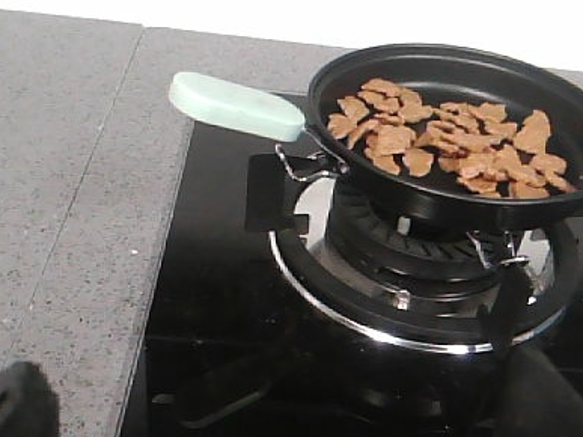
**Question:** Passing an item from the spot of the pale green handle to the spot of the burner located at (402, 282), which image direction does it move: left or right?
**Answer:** right

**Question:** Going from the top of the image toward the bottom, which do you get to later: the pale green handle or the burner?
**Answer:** the burner

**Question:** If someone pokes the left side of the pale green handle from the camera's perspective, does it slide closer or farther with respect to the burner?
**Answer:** closer

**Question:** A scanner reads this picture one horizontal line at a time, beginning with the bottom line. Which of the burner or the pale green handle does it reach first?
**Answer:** the burner

